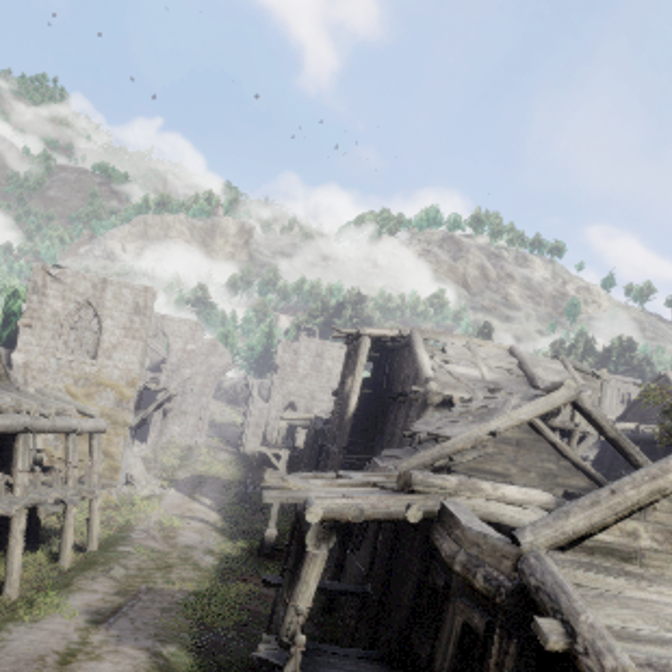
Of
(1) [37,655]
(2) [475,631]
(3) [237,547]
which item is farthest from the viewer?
(3) [237,547]

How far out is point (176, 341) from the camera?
60012 mm

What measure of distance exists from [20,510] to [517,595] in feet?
51.8

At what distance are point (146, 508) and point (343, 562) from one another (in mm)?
15452

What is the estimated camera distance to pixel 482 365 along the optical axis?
1138 inches

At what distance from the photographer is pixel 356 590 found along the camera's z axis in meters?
16.2

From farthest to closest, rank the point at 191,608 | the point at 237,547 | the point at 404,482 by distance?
the point at 237,547, the point at 191,608, the point at 404,482

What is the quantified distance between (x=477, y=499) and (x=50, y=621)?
11434 millimetres

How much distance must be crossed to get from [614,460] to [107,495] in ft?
97.3

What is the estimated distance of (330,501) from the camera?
12.6 m

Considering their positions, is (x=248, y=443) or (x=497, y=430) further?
(x=248, y=443)

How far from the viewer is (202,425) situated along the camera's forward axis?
59.7 m

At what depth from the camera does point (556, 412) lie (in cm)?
2600

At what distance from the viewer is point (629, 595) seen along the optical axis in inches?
309

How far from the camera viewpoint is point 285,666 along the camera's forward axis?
1052 cm

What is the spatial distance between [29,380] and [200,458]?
19751 mm

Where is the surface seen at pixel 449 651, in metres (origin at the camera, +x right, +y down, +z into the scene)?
(1.70, 4.76, 9.88)

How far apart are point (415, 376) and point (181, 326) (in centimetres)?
3583

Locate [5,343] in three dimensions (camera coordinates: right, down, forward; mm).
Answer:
(-19984, 759, 42259)

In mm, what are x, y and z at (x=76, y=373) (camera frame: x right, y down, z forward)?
(-13140, 2165, 35257)

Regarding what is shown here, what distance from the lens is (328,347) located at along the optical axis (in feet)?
204

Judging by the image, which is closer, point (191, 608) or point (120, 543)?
point (191, 608)

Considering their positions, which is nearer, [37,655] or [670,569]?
[670,569]
